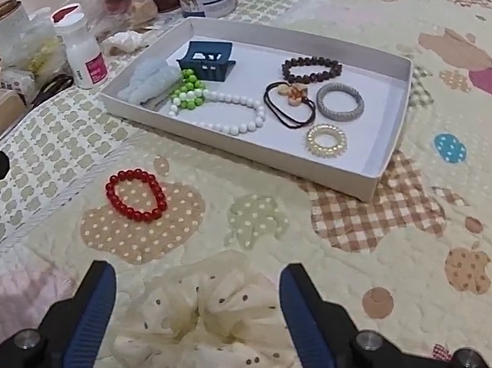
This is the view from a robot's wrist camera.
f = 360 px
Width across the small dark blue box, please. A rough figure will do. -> 7 cm
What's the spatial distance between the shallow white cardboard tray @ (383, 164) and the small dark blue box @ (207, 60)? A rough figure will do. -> 25 cm
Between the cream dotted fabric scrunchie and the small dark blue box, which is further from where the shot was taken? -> The small dark blue box
